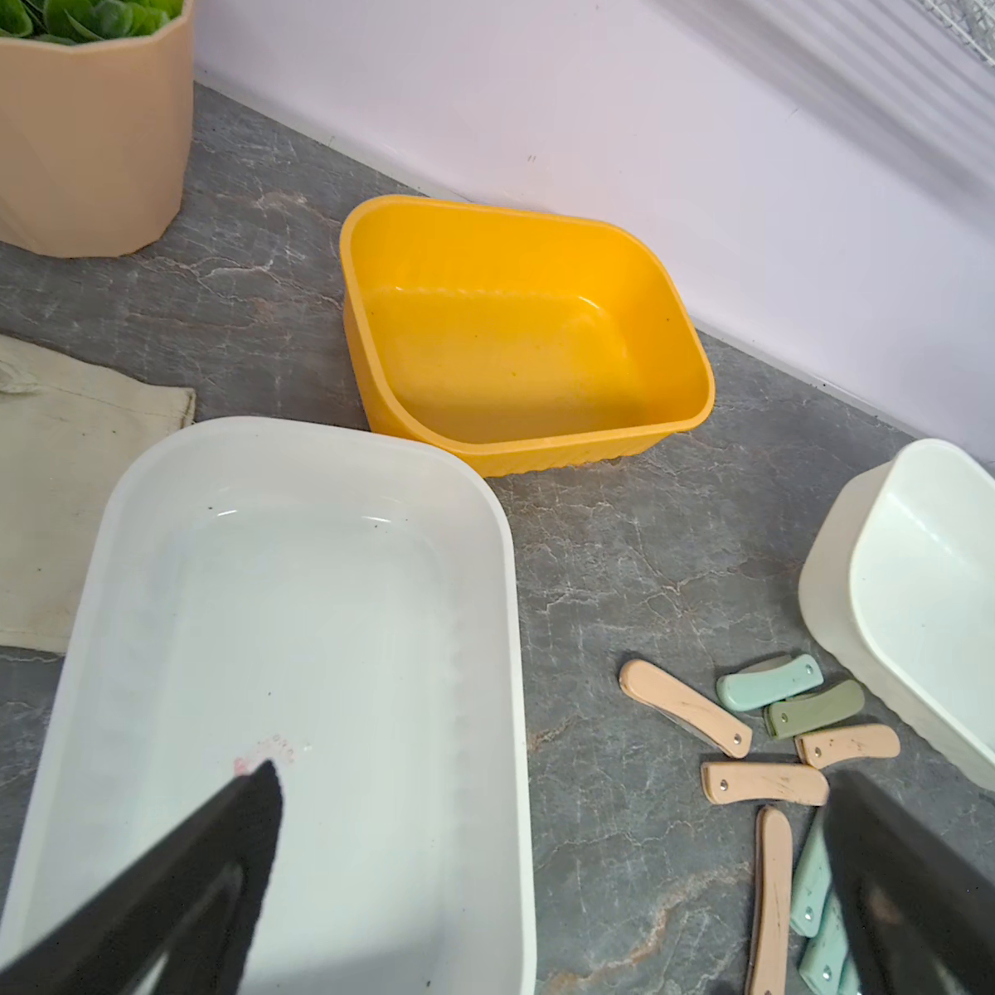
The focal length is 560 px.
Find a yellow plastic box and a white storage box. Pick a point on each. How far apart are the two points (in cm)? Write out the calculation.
Yellow plastic box: pixel (519, 329), depth ≈ 42.4 cm
White storage box: pixel (298, 619), depth ≈ 27.9 cm
Offset in the image plane ≈ 20.5 cm
Depth offset = 42.4 - 27.9 = 14.5 cm
Total distance = sqrt(offset in the image plane^2 + depth offset^2) = sqrt(20.5^2 + 14.5^2) = 25.1 cm
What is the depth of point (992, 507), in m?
0.404
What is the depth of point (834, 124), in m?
0.419
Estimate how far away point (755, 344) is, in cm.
59.2
